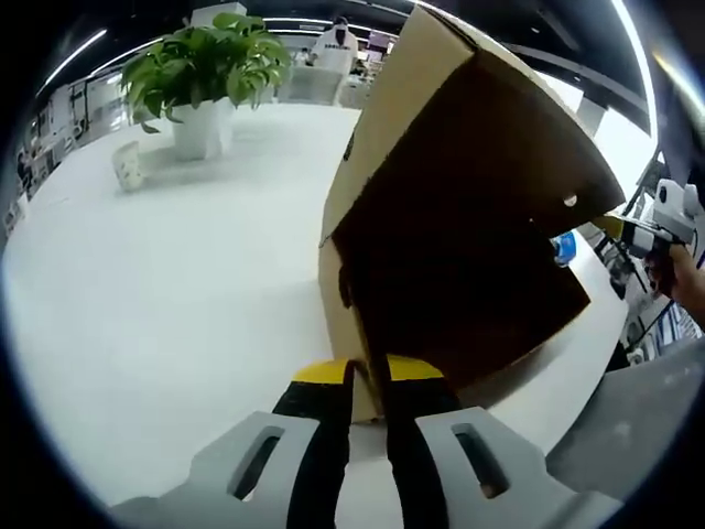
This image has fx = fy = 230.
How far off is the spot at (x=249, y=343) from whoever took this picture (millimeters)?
176
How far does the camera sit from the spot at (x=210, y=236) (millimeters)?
245
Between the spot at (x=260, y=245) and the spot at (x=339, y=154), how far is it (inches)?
12.1
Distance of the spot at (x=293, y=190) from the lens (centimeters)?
34.3
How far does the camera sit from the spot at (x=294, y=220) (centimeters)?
29.5
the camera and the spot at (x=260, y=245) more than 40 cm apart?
No
